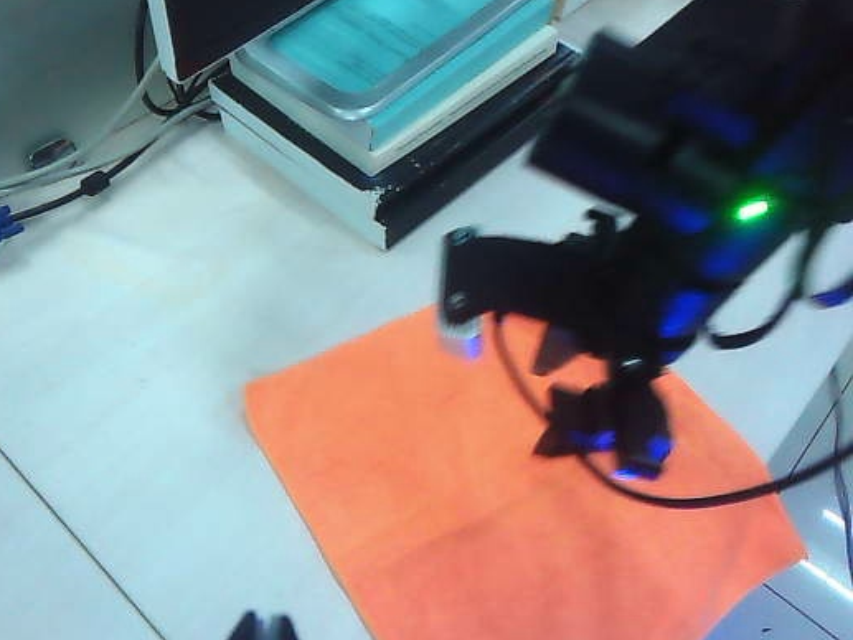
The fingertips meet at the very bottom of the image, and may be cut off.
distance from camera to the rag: 19.8 inches
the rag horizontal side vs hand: right
